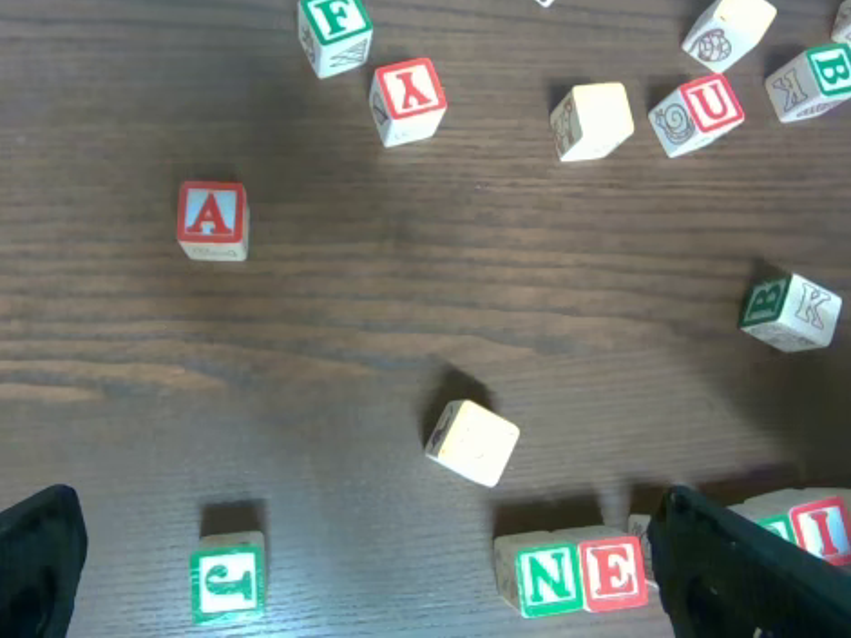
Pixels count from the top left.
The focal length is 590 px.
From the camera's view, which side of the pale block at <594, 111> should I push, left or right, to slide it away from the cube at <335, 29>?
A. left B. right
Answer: A
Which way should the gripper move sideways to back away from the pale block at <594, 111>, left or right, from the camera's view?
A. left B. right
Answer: A
